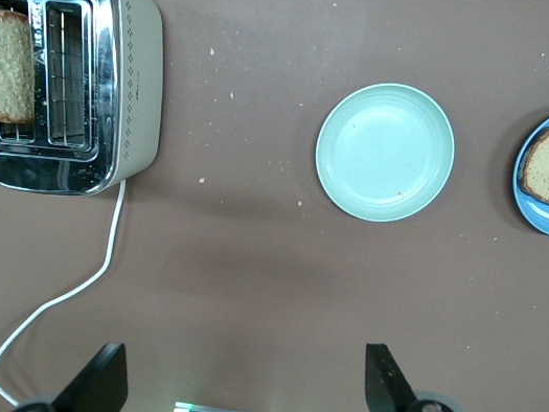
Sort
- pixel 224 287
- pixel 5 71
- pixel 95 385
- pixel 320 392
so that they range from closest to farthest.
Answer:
pixel 95 385 < pixel 5 71 < pixel 224 287 < pixel 320 392

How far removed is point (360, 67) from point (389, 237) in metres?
0.258

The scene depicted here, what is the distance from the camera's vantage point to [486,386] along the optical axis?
693 mm

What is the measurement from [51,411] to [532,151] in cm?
64.4

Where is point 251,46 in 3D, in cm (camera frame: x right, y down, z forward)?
(-3.2, -22.3, 56.1)

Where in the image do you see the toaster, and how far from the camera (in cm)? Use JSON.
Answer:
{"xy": [134, 59], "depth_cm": 43.8}

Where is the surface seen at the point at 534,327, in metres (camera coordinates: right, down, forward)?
(0.428, 0.200, 0.665)

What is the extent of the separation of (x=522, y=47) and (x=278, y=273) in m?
0.481

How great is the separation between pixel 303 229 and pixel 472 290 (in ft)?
0.951

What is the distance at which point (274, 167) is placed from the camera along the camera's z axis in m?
0.602

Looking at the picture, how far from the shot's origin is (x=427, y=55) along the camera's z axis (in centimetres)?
56.3

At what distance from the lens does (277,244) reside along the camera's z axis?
63.2 centimetres

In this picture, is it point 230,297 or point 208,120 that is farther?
point 230,297

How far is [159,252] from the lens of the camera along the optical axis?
0.635m

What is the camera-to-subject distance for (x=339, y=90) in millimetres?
575

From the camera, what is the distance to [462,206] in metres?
0.616

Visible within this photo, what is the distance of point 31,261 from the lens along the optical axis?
64.0 cm

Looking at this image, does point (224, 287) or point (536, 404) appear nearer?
point (224, 287)
